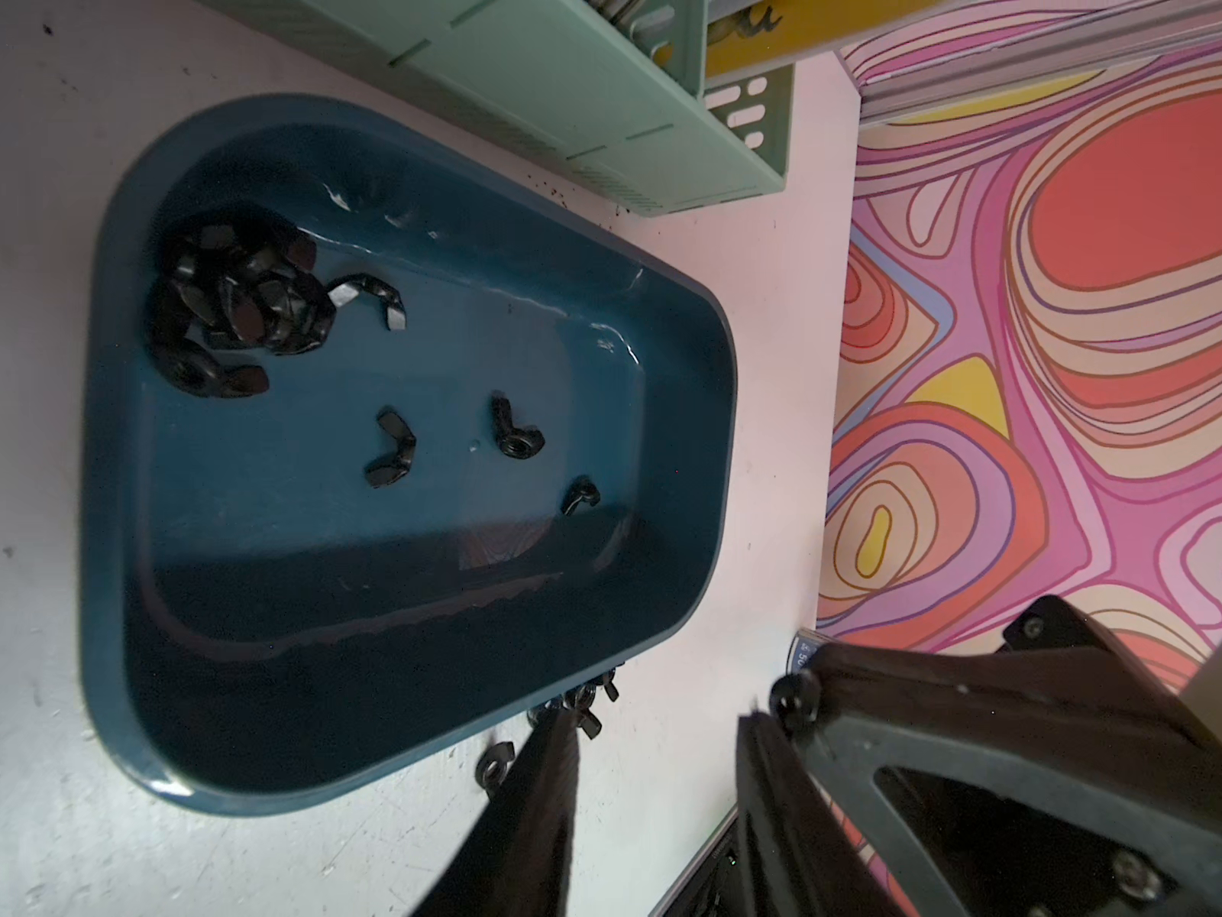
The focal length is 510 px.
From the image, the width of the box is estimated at 16.3 cm.
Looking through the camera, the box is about 9.6 cm away.
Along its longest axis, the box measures 24.5 cm.
